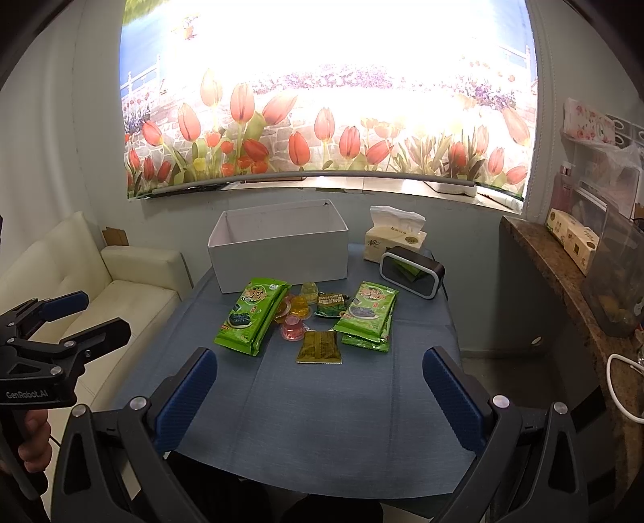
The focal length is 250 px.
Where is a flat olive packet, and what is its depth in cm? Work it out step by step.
Location: (320, 346)
Opposite edges: (318, 331), (318, 363)
Span in the image = 363 − 331 = 32 px
Actual span ≈ 5.3 cm
Depth = focal length × actual span / span in the image = 250 × 5.3 / 32 = 41.4 cm
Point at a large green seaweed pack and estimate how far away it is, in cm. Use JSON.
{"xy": [252, 316], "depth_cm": 40.4}
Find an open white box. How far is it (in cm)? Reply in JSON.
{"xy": [281, 249], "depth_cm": 48.8}
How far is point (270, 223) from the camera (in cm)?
65.8
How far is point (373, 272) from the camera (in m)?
0.575
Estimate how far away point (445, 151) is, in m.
0.579
